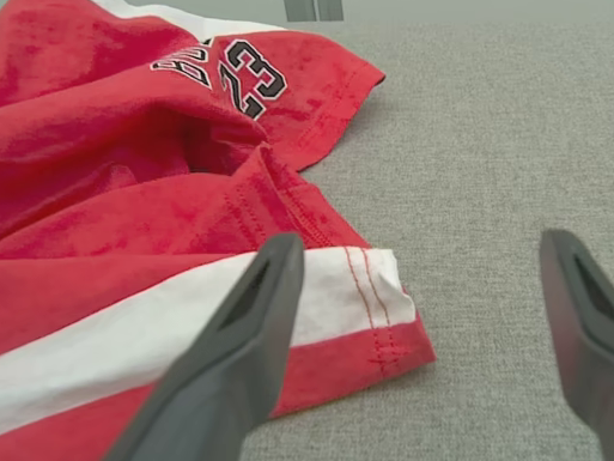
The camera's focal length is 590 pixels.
Relative to the camera, pixel column 307, row 91 sits at a depth of 0.30 m.
Of pixel column 485, row 361 and pixel column 449, row 59, nearest the camera position is pixel column 485, row 361.
The photo places pixel column 244, row 393 at a depth of 0.08 m.
Straight-line distance, pixel column 407, row 307 to pixel column 485, row 361: 0.04 m.
From the viewpoint of this photo, pixel column 23, row 326 is 0.21 m away.
